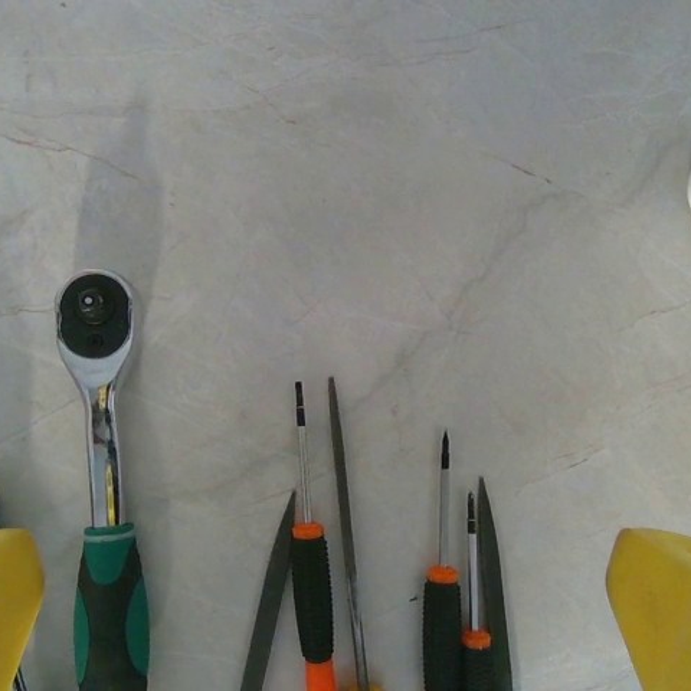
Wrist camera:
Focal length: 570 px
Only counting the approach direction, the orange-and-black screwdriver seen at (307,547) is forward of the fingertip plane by 0.079 m.
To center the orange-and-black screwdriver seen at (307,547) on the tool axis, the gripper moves 0.005 m left and 0.077 m down.
